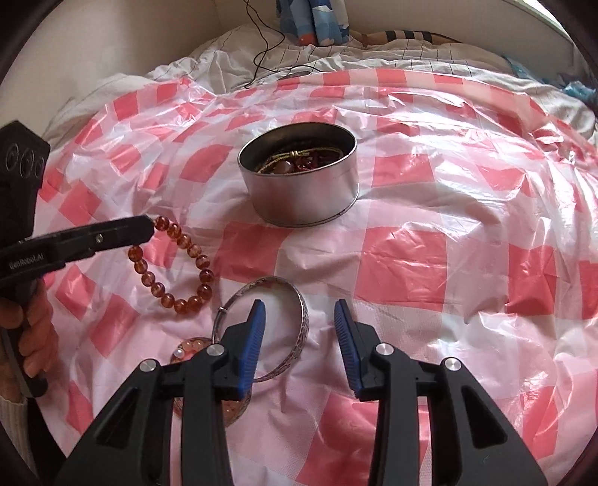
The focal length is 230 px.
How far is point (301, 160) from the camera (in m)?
0.199
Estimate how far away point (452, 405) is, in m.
0.045
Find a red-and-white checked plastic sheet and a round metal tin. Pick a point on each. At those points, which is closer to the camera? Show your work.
Red-and-white checked plastic sheet: pixel (430, 262), depth ≈ 12.9 cm
Round metal tin: pixel (299, 204), depth ≈ 16.2 cm
Comparison: 12.9 < 16.2
Closer: red-and-white checked plastic sheet
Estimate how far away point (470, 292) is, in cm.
11.4
